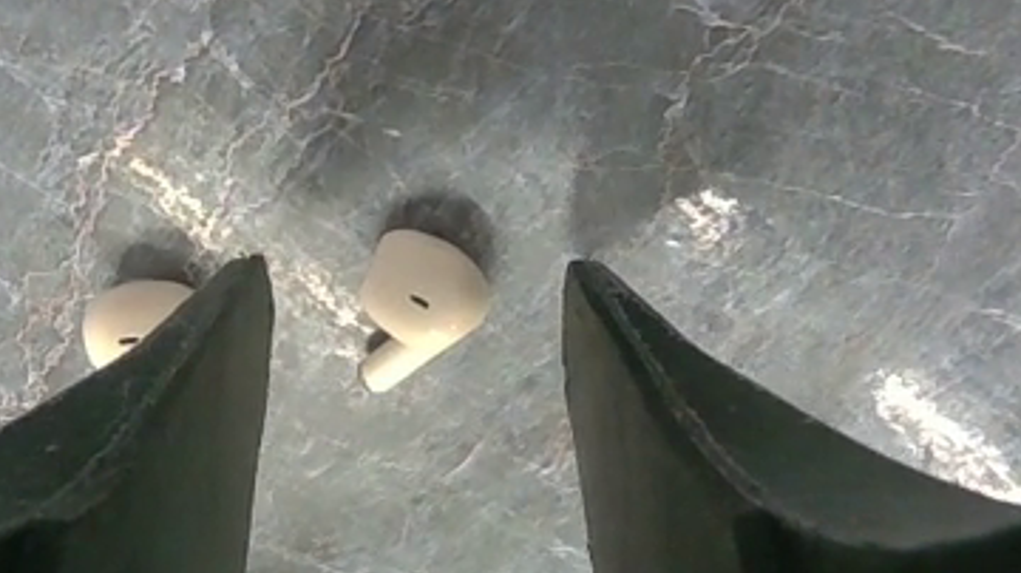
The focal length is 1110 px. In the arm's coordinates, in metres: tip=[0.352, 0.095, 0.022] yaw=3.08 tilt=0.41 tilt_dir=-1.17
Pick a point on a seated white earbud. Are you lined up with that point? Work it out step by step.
Seated white earbud: at (421, 290)
Spot straight below the gripper: (427, 254)
Offset right in the image ≈ -0.001 m
Offset up in the image ≈ -0.005 m
Image right, in the arm's axes = (cos(yaw), sin(yaw)) = (cos(3.08), sin(3.08)) = (-0.998, 0.062)
Image up, in the arm's axes = (-sin(yaw), cos(yaw)) = (-0.062, -0.998)
Move = offset right × image right + offset up × image up = -0.001 × (-0.998, 0.062) + (-0.005) × (-0.062, -0.998) = (0.001, 0.005) m
New position = tip + move = (0.352, 0.095) + (0.001, 0.005) = (0.353, 0.100) m
Distance to move = √(0.001² + 0.005²) = 0.005 m
Lined up (within 0.02 m)? 0.005 < 0.02, so yes
